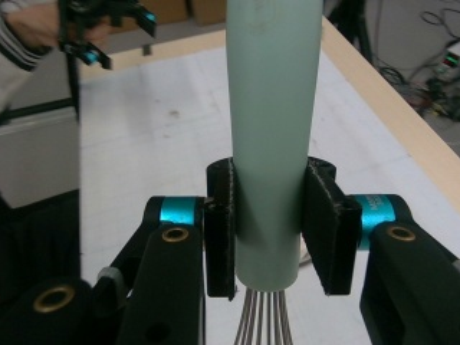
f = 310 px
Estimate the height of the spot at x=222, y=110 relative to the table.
It's 0.0 centimeters up.

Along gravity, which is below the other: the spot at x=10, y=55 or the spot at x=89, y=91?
The spot at x=89, y=91 is lower.

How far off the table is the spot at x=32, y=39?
Its height is 14.2 centimeters.

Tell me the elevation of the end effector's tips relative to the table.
The drop is 28.8 centimeters.

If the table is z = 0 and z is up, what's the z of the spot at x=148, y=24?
It's 14.3 centimeters up.

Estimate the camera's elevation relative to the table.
It's 38.3 centimeters up.

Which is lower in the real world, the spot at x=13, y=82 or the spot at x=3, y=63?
It's the spot at x=13, y=82.

